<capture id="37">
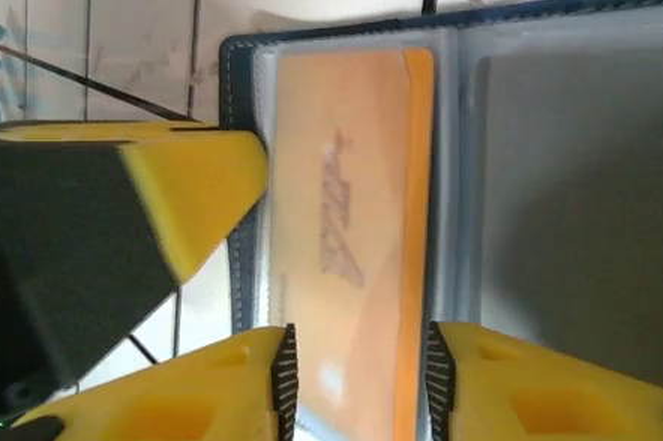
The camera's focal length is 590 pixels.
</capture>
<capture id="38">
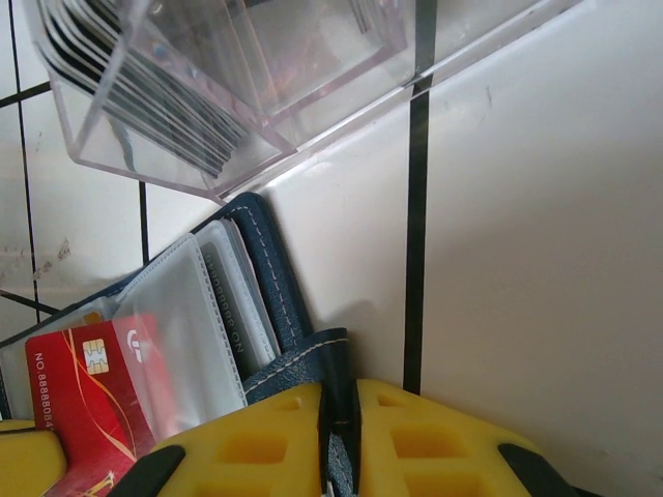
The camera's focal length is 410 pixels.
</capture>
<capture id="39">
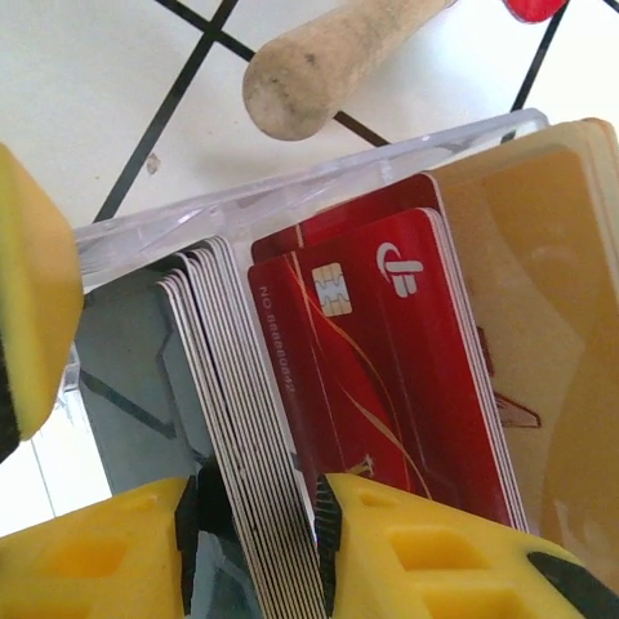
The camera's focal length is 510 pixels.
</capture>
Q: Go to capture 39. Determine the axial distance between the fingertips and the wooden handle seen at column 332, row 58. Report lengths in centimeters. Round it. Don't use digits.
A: five centimetres
